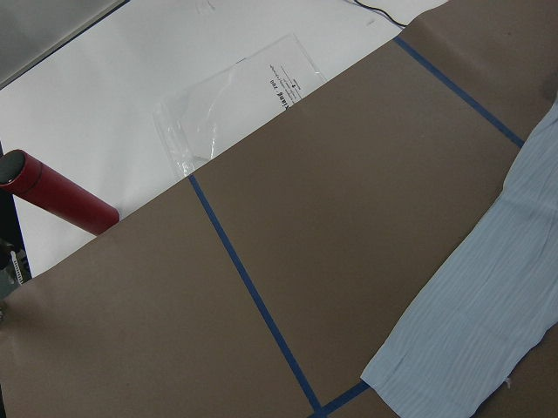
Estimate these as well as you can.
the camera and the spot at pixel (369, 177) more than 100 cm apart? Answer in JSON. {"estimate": false}
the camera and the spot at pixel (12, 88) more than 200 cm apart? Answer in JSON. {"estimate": false}
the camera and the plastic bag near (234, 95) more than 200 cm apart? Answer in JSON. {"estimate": false}
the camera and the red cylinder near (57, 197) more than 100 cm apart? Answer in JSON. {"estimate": false}
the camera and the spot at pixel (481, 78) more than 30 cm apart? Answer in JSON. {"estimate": true}
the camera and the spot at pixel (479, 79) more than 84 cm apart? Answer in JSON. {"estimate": false}
